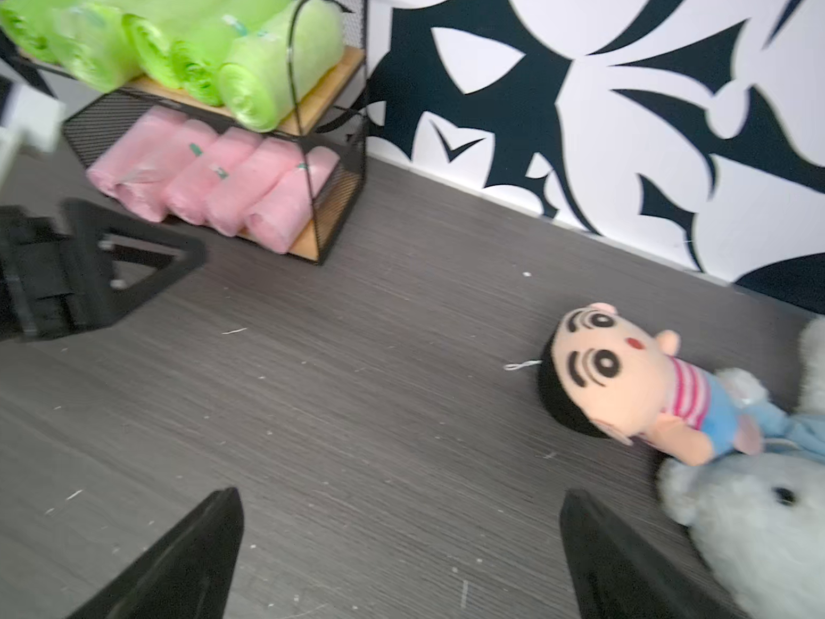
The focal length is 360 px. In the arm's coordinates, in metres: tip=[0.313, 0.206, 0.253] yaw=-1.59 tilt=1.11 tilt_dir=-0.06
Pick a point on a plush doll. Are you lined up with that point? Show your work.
Plush doll: at (616, 385)
Spot straight below the gripper: (388, 562)
Error right in the image ≈ 0.179 m
Error up in the image ≈ 0.108 m
Image right, in the arm's axes = (cos(yaw), sin(yaw)) = (cos(-1.59), sin(-1.59)) = (-0.019, -1.000)
Image up, in the arm's axes = (-sin(yaw), cos(yaw)) = (1.000, -0.019)
Move = error right × image right + error up × image up = 0.179 × (-0.019, -1.000) + 0.108 × (1.000, -0.019) = (0.105, -0.181) m
Target = tip + move = (0.313, 0.206) + (0.105, -0.181) = (0.418, 0.025) m
Distance to move = √(0.105² + (-0.181)²) = 0.209 m
Lined up (within 0.02 m)? 0.209 ≥ 0.02, so no
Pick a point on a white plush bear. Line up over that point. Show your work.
White plush bear: at (811, 518)
Spot straight below the gripper: (388, 562)
Error right in the image ≈ 0.297 m
Error up in the image ≈ 0.024 m
Image right, in the arm's axes = (cos(yaw), sin(yaw)) = (cos(-1.59), sin(-1.59)) = (-0.019, -1.000)
Image up, in the arm's axes = (-sin(yaw), cos(yaw)) = (1.000, -0.019)
Move = error right × image right + error up × image up = 0.297 × (-0.019, -1.000) + 0.024 × (1.000, -0.019) = (0.018, -0.297) m
Target = tip + move = (0.313, 0.206) + (0.018, -0.297) = (0.331, -0.091) m
Distance to move = √(0.018² + (-0.297)²) = 0.298 m
Lined up already (within 0.02 m)? 0.298 ≥ 0.02, so no
